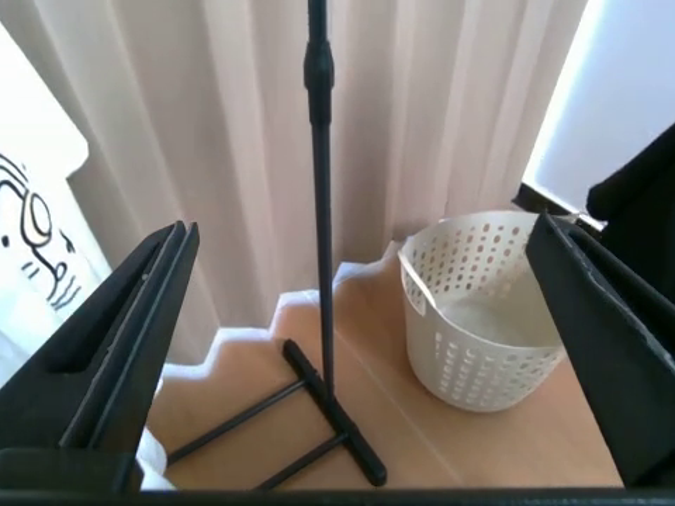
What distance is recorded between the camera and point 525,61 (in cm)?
118.5

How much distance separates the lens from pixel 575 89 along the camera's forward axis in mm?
1311

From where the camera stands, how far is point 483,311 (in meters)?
1.255

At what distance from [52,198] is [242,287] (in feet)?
2.141

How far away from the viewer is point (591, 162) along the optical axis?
4.455 feet

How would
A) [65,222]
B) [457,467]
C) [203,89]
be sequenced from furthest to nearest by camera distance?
[457,467] → [203,89] → [65,222]

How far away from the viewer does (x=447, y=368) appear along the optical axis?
3.179ft

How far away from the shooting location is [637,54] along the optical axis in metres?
1.143

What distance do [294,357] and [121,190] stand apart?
60.6 cm

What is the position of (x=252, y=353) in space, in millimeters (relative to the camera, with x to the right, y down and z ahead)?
(-226, 268, 1211)

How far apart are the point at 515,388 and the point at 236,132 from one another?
76.7 cm

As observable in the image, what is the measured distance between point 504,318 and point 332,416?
0.529m

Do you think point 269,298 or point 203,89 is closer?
point 203,89

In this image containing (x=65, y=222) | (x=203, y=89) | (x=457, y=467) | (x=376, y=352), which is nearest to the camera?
(x=65, y=222)

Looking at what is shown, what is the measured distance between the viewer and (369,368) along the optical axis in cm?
117.4

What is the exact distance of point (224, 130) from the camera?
0.821 meters

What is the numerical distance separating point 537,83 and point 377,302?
0.765 m

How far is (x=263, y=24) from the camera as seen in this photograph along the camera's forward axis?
0.774 metres

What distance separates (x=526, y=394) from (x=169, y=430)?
0.828m

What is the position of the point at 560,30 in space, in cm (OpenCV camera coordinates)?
(58.3, -58.4, 119.7)

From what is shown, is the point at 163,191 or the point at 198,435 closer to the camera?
the point at 163,191

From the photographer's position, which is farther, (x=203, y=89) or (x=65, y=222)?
(x=203, y=89)

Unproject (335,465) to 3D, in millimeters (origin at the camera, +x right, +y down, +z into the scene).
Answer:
(-5, 471, 1003)
